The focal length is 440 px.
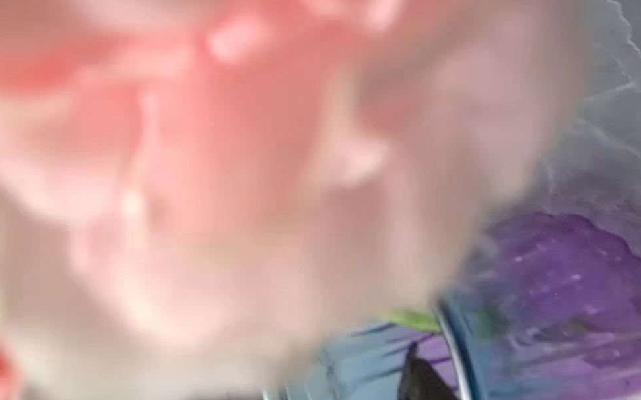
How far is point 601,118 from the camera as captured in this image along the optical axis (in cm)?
31.1

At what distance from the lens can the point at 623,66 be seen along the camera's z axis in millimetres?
301

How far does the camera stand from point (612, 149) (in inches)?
12.13

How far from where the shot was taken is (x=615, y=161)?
12.08 inches

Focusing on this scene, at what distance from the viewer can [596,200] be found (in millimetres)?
315

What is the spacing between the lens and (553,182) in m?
0.332
